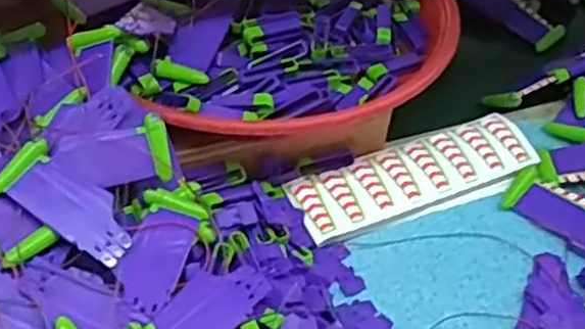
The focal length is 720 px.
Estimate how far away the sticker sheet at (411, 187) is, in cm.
55.3
